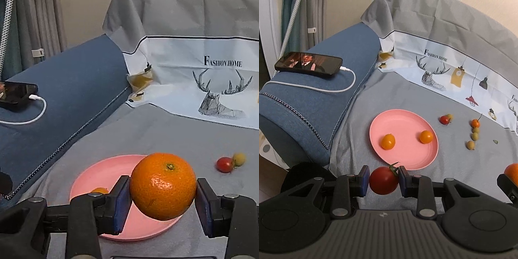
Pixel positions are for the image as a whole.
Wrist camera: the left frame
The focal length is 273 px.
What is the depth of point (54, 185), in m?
0.445
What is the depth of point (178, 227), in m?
0.393
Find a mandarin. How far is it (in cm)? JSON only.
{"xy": [163, 190], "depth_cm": 12.1}
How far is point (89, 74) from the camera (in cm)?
63.3
